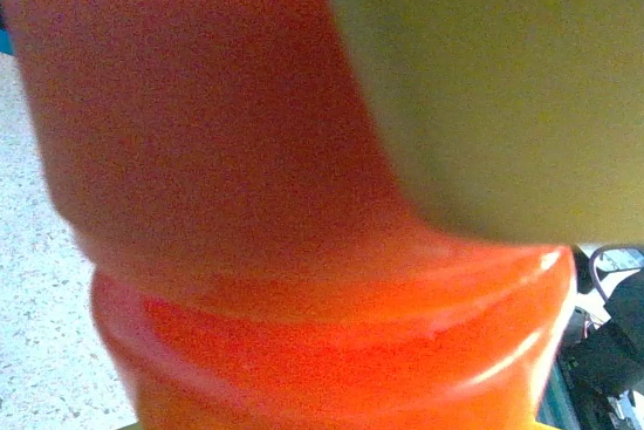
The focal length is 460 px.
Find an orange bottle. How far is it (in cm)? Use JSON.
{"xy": [331, 361], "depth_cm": 4.7}
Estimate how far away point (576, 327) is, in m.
0.51
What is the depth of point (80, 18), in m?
0.04
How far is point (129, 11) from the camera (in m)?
0.04
